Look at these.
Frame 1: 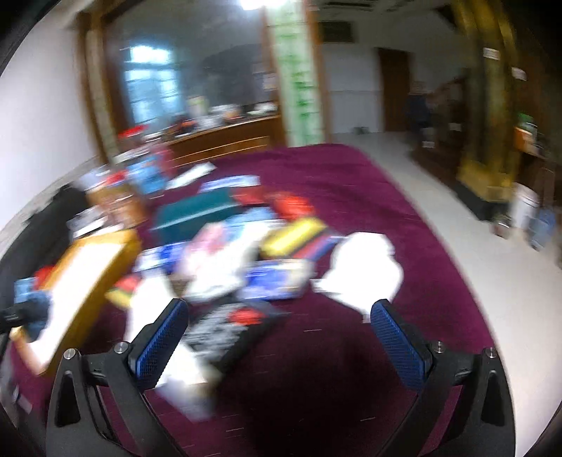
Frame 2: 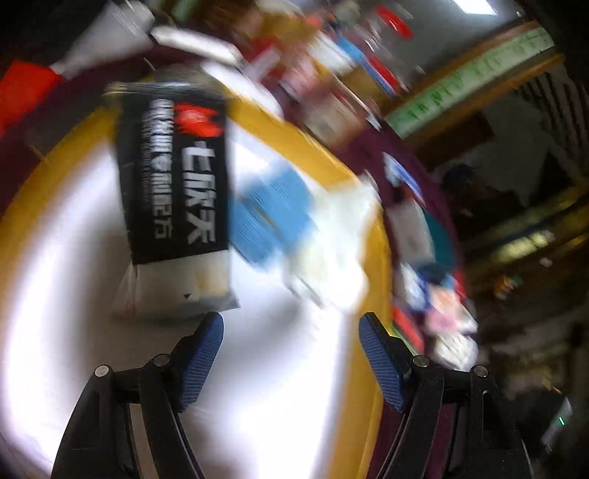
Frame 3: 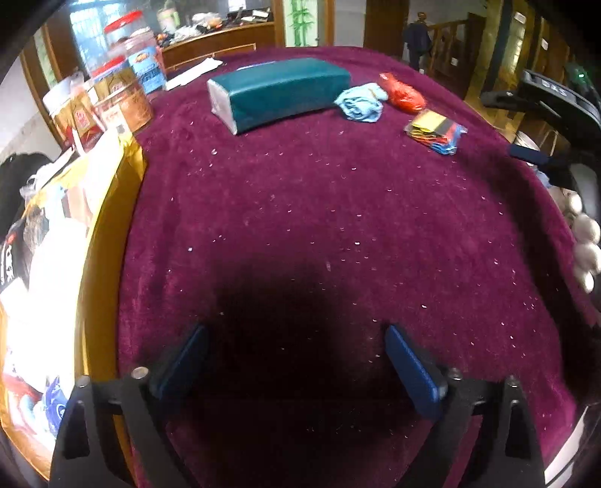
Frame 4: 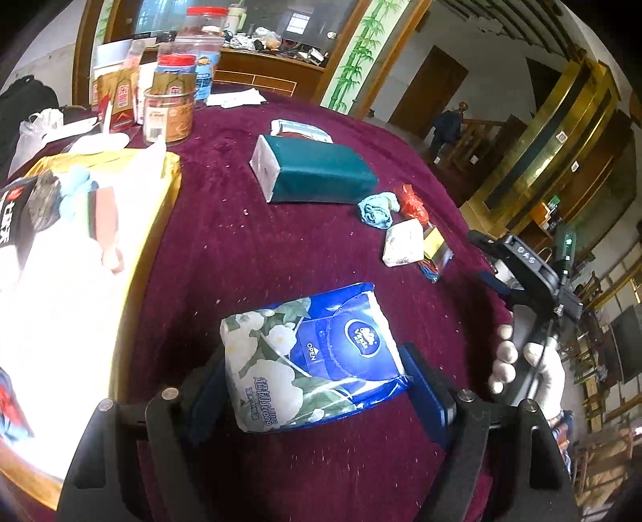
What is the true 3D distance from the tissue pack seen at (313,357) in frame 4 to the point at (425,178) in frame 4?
Approximately 57.6 cm

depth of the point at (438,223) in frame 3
Approximately 14.8 cm

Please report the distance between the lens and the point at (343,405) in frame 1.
Approximately 12.8 cm

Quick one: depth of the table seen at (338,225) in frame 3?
Approximately 14.8 cm

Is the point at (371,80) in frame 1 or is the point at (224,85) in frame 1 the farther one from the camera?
The point at (371,80) in frame 1

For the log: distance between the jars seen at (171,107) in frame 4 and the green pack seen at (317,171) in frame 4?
Approximately 22.3 cm

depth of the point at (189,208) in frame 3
Approximately 16.0 cm

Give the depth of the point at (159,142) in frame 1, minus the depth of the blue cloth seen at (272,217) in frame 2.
42.2 cm

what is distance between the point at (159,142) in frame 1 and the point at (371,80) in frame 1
Approximately 441.3 cm

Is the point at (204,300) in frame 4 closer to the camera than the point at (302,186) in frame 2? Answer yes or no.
No

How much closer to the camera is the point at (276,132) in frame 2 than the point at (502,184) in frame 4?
138.1 cm

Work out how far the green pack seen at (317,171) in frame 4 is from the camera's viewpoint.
Approximately 25.3 cm

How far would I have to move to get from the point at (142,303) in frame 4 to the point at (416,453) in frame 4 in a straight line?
Approximately 25.6 cm

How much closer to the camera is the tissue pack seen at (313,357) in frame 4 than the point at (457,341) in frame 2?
17.3 cm

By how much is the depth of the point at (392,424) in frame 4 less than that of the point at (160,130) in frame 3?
6.2 cm

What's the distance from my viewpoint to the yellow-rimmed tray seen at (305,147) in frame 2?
Approximately 18.1 cm

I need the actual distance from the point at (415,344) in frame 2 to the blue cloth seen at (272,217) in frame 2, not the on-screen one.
Approximately 22.7 cm

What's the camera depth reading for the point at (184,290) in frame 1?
Approximately 23.4 cm

